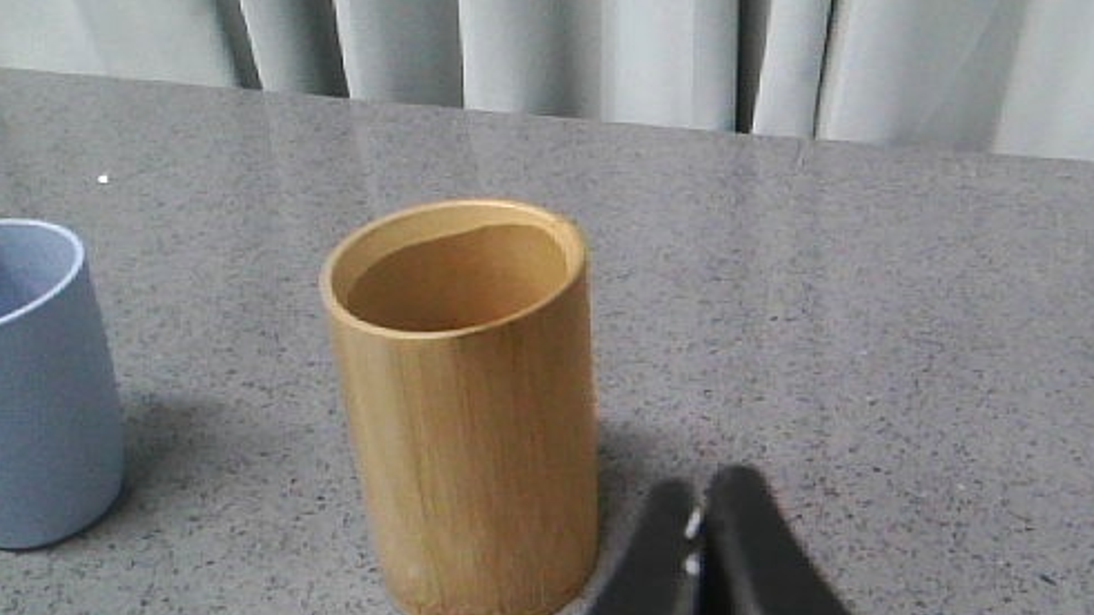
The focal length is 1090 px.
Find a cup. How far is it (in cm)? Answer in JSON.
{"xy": [455, 299], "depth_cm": 38.7}
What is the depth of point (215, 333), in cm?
52.5
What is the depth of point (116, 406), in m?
0.42
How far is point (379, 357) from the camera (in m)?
0.31
